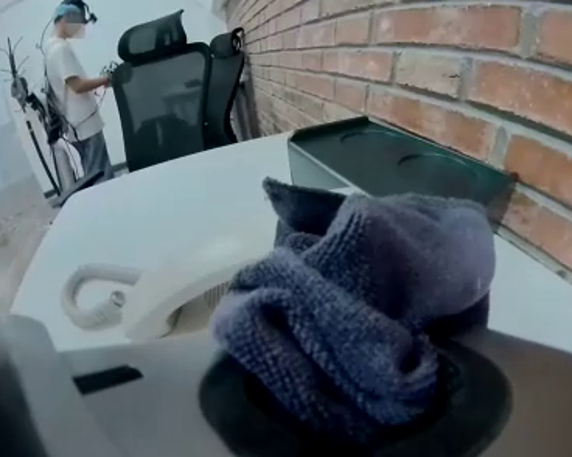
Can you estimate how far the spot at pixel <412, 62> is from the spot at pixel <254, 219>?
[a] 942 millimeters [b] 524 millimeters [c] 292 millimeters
c
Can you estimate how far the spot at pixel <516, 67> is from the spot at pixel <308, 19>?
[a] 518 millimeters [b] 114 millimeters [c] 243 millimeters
a
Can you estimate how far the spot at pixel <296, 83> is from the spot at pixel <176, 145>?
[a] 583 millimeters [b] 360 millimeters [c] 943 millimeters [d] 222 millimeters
a
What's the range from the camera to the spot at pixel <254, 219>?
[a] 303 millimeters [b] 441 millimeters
a
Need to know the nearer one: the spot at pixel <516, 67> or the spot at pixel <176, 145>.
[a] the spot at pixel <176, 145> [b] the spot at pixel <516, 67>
b
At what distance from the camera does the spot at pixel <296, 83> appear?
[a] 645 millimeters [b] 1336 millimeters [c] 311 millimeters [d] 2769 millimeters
a
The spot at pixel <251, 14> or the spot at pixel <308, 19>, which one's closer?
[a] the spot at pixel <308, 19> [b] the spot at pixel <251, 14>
a
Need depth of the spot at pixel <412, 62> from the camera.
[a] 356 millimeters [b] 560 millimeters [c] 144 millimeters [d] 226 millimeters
d
